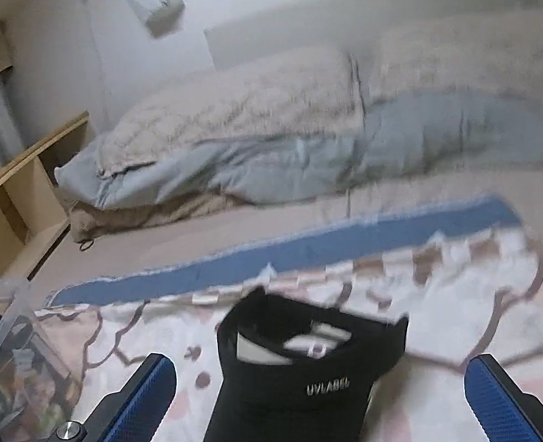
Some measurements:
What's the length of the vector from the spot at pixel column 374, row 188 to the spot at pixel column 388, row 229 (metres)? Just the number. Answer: 0.170
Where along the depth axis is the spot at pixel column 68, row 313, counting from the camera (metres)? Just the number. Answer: 0.579
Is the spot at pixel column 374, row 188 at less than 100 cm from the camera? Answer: yes
